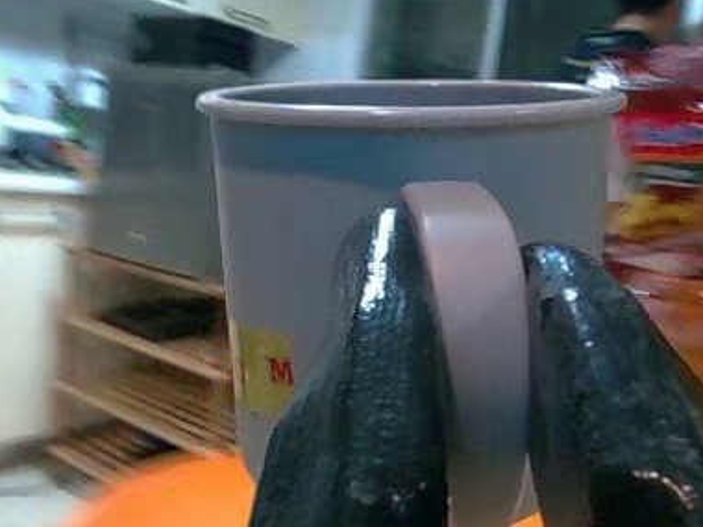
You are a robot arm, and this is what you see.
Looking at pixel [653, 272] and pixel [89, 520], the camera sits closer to pixel [89, 520].
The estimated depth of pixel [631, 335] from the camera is 0.068 m.
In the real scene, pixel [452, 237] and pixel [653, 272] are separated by 0.437 m, point to point.
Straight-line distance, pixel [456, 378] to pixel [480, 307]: 0.008 m.
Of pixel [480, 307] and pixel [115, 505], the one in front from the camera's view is pixel [480, 307].
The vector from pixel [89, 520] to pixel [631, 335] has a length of 0.240 m.
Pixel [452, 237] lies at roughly 0.085 m from the camera.
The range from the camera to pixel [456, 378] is 0.078 m.
